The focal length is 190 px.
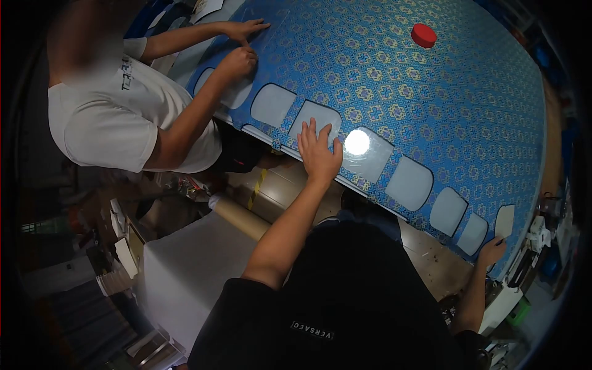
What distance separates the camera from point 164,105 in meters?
0.408

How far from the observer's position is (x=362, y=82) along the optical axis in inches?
17.93

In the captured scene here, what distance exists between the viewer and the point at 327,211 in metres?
1.440

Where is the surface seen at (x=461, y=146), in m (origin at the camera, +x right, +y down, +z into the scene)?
(0.486, -0.105, 0.388)

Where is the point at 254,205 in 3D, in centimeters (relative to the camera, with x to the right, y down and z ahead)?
(-35.8, 19.4, 159.3)

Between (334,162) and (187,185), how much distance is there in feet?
4.646

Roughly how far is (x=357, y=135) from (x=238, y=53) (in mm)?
1381

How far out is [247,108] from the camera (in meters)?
0.553

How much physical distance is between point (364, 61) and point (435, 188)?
1.365 ft

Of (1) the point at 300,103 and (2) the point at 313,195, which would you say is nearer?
(2) the point at 313,195

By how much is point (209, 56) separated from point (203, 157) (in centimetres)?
42.1

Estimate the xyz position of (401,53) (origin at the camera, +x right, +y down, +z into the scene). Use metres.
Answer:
(0.320, -0.393, 0.409)

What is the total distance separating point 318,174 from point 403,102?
1.046 ft

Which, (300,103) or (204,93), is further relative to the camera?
(300,103)

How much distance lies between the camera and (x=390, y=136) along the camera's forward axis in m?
0.453

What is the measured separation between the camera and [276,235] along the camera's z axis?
389mm

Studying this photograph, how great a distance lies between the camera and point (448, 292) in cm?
107.0

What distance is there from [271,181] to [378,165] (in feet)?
3.832

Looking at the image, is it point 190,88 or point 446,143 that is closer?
point 446,143

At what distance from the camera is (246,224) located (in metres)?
1.415

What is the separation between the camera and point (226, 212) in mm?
1451
